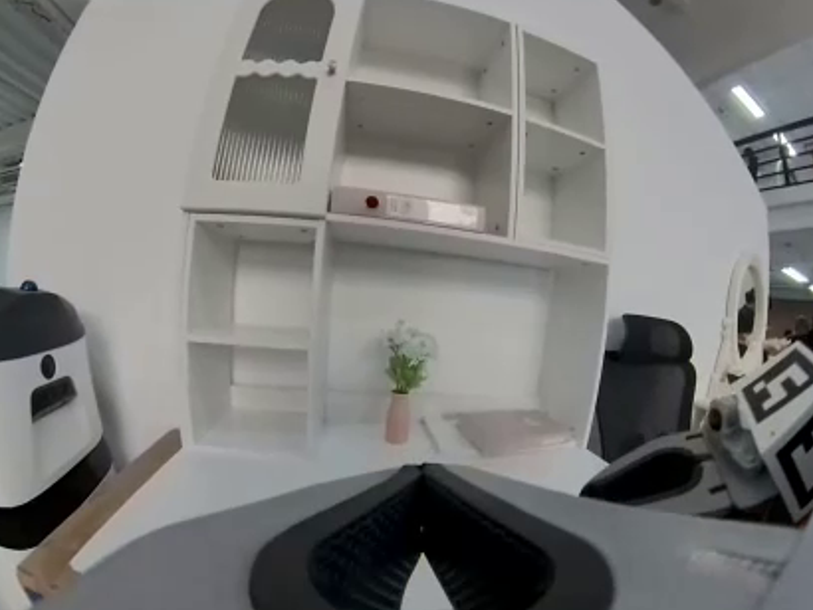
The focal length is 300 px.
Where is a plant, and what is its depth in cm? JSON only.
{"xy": [411, 345], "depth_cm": 70.3}
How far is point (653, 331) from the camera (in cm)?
98.2
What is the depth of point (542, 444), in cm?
72.8
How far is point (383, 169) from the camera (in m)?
0.817
